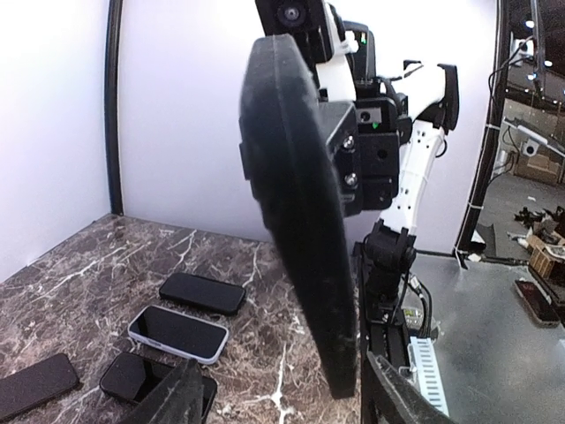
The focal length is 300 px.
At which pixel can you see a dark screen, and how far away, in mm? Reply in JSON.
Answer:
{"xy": [177, 333], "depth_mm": 416}

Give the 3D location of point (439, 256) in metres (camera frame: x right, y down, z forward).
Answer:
(0.431, 0.114, 0.714)

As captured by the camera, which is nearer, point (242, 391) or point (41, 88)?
point (242, 391)

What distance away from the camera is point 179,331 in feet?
1.38

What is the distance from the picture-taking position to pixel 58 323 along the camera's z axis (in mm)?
395

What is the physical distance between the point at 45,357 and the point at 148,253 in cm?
34.5

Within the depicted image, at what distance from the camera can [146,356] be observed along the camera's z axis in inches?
14.93

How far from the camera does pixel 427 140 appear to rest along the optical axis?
459 mm

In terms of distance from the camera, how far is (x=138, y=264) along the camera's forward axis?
0.59 metres

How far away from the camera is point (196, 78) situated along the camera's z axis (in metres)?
0.70

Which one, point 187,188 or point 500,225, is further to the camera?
point 500,225

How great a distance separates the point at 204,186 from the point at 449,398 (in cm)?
73.4

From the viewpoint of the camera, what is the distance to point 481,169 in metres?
0.61

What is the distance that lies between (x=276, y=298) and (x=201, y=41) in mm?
626

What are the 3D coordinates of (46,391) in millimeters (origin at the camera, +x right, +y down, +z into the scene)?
(-303, 236, 271)

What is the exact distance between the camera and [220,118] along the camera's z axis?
0.73 m

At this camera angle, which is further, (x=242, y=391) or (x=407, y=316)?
(x=407, y=316)

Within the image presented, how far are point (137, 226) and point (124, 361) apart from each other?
0.46 metres

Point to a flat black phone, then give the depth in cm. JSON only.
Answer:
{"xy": [201, 292], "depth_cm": 51.7}
